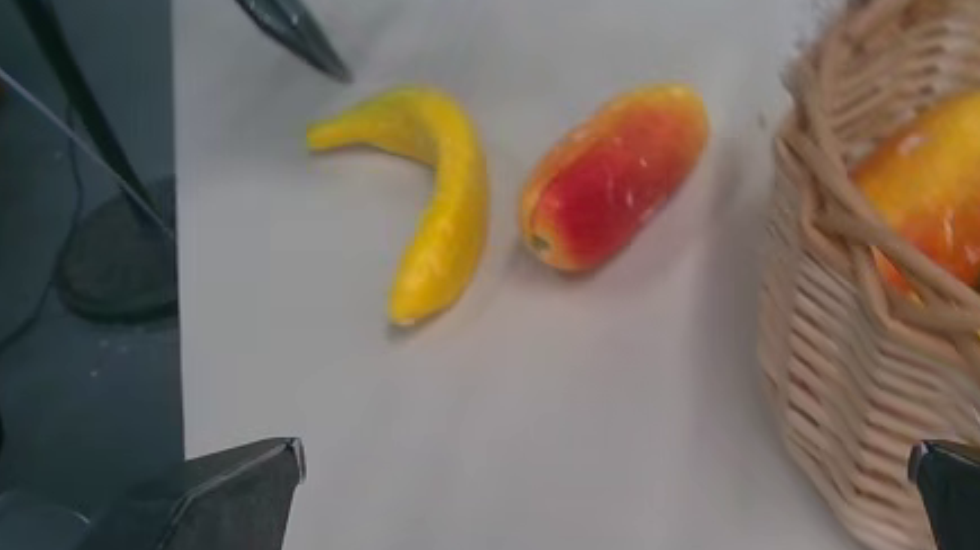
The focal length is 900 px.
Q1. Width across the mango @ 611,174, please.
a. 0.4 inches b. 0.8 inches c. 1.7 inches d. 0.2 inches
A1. c.

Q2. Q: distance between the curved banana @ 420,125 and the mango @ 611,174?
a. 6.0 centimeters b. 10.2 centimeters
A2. b.

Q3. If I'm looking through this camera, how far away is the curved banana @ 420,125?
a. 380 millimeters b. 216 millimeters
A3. a.

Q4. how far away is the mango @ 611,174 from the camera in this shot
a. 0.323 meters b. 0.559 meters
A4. a.

